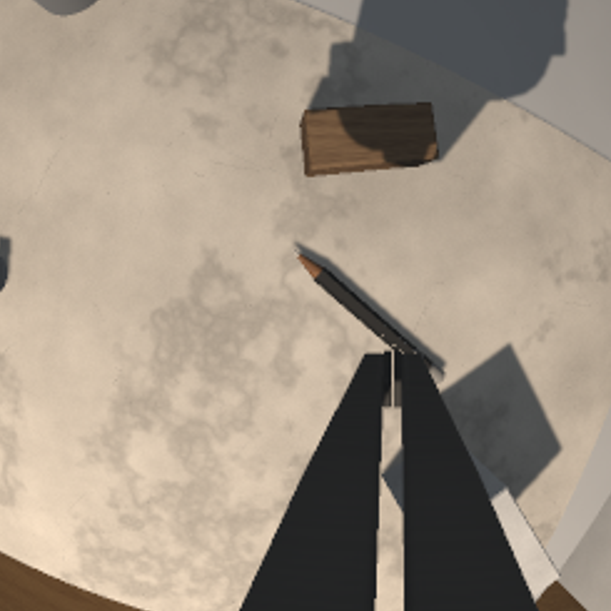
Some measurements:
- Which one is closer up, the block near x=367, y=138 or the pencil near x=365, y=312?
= block
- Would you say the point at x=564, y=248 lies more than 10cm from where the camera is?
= yes
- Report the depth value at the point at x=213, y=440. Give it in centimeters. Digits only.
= 25.1
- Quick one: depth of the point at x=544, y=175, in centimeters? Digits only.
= 24.8
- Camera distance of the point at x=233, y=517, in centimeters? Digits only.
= 25.9
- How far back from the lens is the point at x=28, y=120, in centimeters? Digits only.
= 21.7
